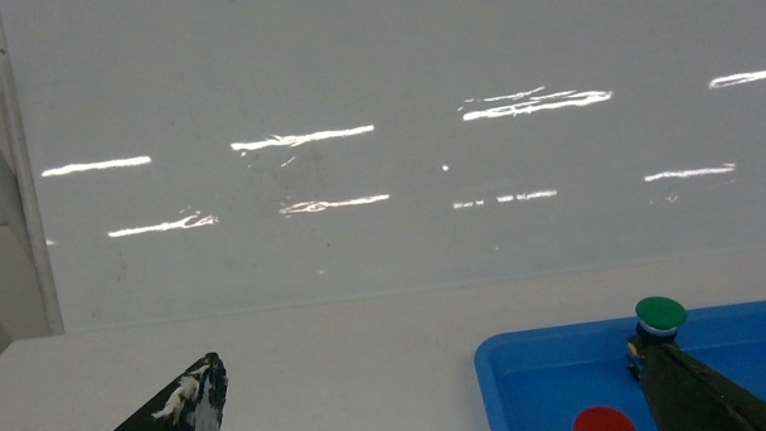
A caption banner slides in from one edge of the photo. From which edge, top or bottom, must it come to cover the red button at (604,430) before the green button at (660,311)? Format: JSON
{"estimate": "bottom"}
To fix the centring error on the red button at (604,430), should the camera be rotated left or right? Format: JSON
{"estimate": "right"}
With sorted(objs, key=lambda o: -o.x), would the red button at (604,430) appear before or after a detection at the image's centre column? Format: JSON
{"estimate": "before"}
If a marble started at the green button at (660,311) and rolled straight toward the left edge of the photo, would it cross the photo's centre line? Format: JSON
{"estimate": "yes"}
